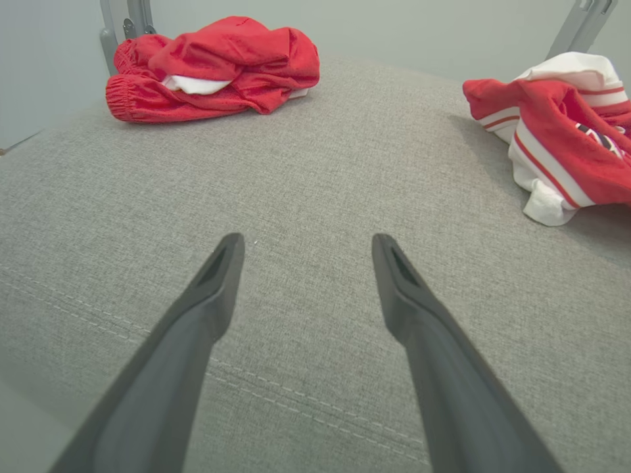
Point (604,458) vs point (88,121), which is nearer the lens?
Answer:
Point (604,458).
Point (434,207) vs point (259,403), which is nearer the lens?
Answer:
Point (259,403).
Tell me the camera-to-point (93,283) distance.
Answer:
Approximately 6.9 in.
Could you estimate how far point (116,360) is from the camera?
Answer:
Approximately 6.8 in.
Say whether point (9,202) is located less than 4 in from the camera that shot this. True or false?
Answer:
False.
